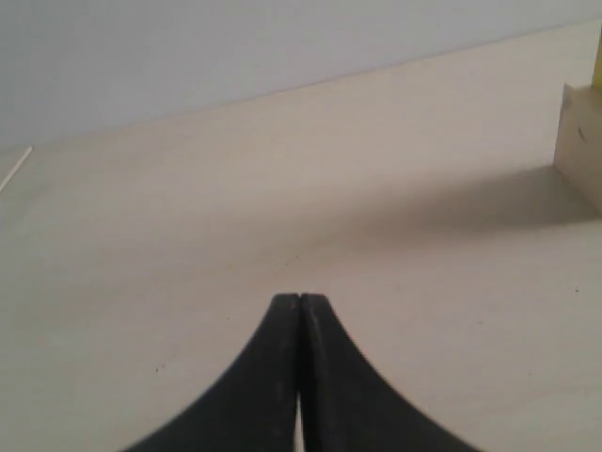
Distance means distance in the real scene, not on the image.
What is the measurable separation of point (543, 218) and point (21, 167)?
63.5 cm

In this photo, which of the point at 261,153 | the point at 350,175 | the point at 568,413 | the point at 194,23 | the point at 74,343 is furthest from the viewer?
the point at 194,23

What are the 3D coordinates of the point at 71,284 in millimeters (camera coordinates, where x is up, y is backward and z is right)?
(-71, -417, -203)

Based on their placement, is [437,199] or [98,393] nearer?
[98,393]

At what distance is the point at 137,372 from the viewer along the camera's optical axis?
1.069 ft

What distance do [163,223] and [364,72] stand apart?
0.362 metres

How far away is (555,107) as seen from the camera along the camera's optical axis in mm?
484

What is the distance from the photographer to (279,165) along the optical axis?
0.506 meters

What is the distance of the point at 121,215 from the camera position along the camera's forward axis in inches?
19.30

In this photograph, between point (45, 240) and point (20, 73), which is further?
point (20, 73)

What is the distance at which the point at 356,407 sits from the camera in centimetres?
7.0

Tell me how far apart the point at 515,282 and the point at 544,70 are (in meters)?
0.345

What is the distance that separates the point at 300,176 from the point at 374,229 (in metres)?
0.118

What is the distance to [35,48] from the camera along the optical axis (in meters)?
0.600

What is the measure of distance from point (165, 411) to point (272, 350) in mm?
249

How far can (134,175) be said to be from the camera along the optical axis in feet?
1.816

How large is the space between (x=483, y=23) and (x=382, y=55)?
0.140m

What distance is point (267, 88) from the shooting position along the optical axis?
65.9cm

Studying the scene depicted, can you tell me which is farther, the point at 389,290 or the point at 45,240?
the point at 45,240

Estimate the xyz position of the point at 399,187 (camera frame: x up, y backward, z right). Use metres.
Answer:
(0.016, -0.431, 0.093)

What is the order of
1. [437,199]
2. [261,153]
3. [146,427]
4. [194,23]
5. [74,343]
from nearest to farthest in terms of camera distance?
[146,427]
[74,343]
[437,199]
[261,153]
[194,23]

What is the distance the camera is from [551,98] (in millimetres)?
499

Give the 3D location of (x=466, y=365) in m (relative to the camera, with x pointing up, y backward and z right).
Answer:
(-0.096, -0.280, 0.100)
